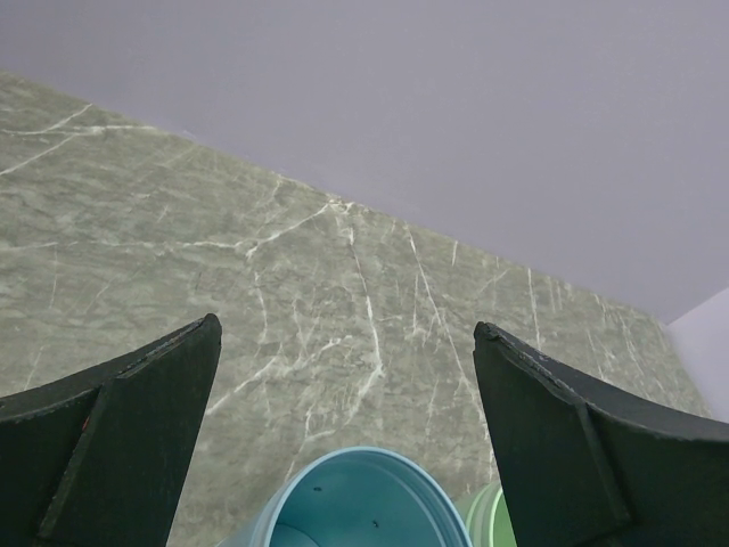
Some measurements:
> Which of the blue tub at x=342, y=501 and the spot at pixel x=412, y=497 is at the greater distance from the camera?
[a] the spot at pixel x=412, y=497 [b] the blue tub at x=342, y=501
[b]
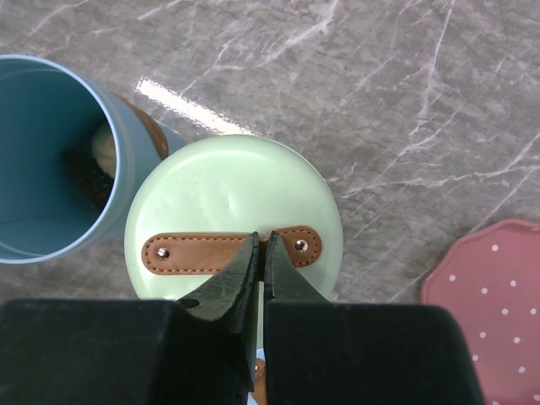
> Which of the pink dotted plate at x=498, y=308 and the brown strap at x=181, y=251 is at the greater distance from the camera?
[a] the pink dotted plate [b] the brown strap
[a]
